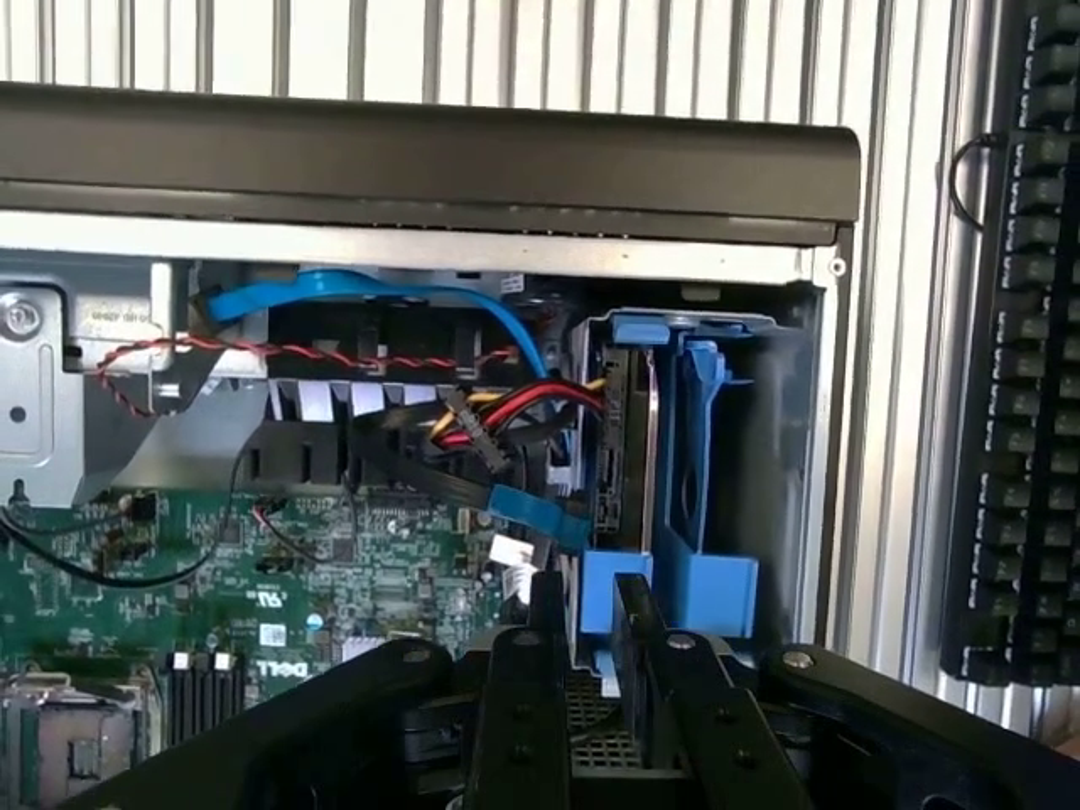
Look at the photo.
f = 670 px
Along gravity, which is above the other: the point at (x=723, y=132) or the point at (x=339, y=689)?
The point at (x=339, y=689)
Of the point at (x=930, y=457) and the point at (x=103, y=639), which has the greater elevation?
The point at (x=103, y=639)
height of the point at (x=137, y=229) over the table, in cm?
17.4 cm
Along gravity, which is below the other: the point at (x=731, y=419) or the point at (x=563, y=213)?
The point at (x=731, y=419)
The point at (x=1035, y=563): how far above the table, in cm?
3.5 cm
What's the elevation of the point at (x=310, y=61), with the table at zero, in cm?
0.0 cm
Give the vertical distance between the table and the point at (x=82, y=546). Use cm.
2.5 cm
